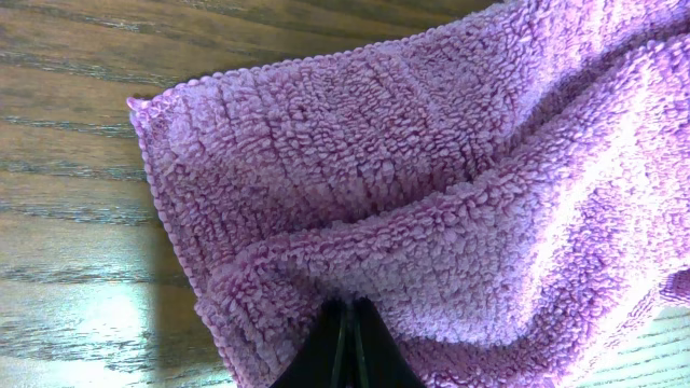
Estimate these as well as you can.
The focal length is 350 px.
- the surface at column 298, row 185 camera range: 8.7 centimeters.
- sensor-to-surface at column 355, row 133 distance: 8.9 centimeters.
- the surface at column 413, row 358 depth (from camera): 9.6 centimeters.
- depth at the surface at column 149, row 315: 8.6 centimeters.
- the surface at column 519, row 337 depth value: 10.4 centimeters.
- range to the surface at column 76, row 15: 7.5 centimeters.
